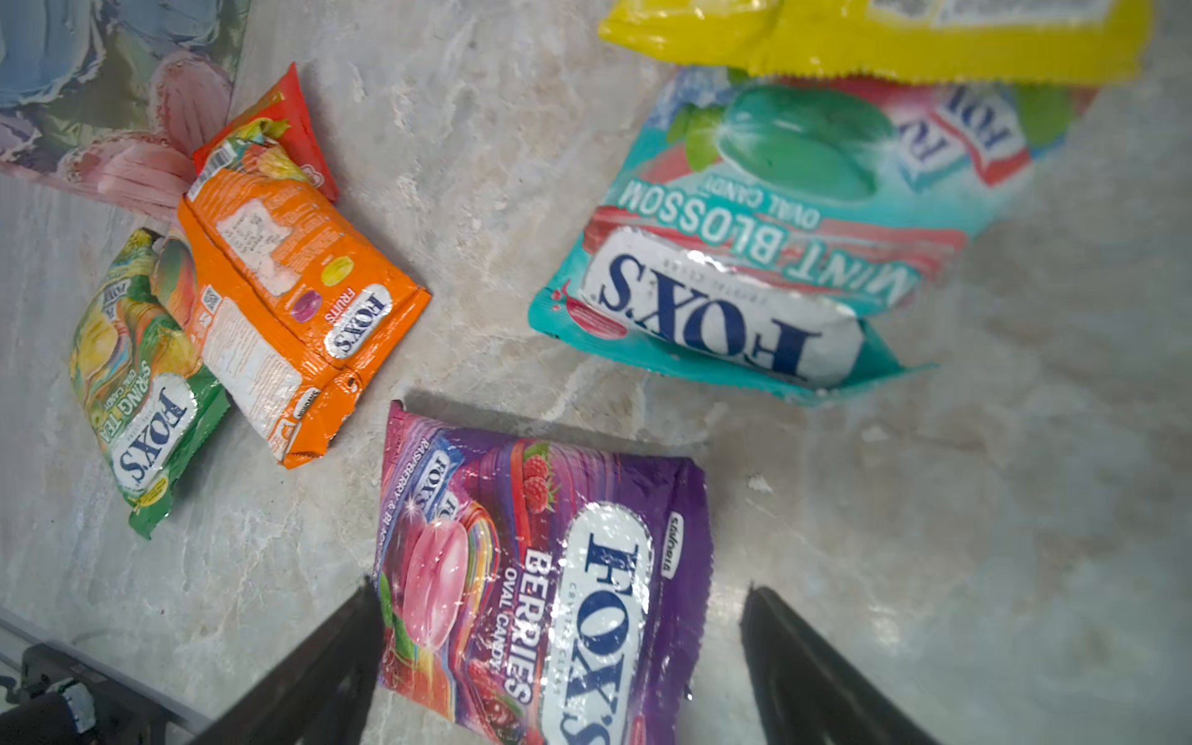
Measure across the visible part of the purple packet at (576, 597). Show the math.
True span ≈ 14.6 cm
Edges: (375, 558), (703, 622)
Span in the image = sqrt((703 - 375)^2 + (622 - 558)^2) = 334 px
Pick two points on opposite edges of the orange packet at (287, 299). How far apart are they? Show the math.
True span ≈ 14.3 cm
Edges: (192, 187), (363, 388)
Span in the image = sqrt((363 - 192)^2 + (388 - 187)^2) = 264 px
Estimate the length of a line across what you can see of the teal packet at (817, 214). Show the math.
True span ≈ 10.5 cm
Edges: (653, 112), (929, 284)
Span in the image = sqrt((929 - 653)^2 + (284 - 112)^2) = 325 px
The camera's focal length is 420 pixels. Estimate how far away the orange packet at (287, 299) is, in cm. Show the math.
Depth = focal length * true span / span in the image = 420 * 14.3 / 264 = 22.8 cm
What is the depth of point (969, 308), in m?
0.141
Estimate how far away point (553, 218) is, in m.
0.199
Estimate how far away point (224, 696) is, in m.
0.278
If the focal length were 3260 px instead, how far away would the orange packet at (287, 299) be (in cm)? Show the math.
Depth = focal length * true span / span in the image = 3260 * 14.3 / 264 = 176.6 cm
